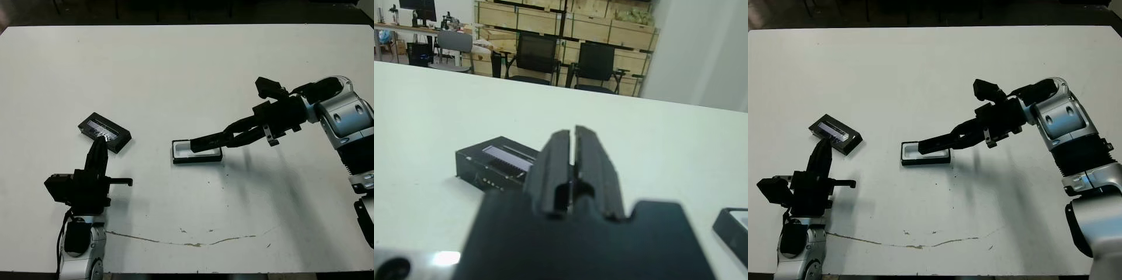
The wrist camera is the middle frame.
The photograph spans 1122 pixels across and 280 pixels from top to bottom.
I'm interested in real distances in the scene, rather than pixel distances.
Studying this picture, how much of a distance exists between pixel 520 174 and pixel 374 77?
0.554 meters

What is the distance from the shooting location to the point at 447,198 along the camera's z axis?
180mm

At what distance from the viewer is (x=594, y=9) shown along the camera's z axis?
2.402 metres

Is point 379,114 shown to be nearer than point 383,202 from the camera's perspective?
No

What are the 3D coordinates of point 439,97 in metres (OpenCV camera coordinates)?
(-0.226, -0.078, 0.441)

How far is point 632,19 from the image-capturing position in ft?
7.938

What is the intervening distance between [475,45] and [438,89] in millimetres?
2066

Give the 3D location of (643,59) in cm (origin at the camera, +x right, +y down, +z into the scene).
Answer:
(88.8, -86.5, 248.2)

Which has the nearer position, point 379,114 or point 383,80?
point 379,114

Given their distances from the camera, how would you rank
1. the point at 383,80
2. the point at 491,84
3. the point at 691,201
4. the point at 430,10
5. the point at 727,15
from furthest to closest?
1. the point at 430,10
2. the point at 727,15
3. the point at 491,84
4. the point at 383,80
5. the point at 691,201

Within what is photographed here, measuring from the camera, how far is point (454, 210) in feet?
0.550

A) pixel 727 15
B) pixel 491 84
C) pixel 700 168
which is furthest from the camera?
pixel 727 15

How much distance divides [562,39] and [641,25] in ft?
2.675

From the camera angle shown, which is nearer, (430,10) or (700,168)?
(700,168)

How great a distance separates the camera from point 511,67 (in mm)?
2371

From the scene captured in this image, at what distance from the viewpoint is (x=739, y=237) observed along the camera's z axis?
0.155m

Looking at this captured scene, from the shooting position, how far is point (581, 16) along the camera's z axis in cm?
243.1

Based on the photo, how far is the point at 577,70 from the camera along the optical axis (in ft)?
7.712

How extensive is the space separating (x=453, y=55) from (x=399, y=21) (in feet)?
2.806

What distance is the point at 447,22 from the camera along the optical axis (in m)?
2.531

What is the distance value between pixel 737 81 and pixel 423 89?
266.1cm

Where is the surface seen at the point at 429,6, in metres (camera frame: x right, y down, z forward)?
(-1.382, -1.402, 2.526)

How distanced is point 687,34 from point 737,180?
240.8 centimetres
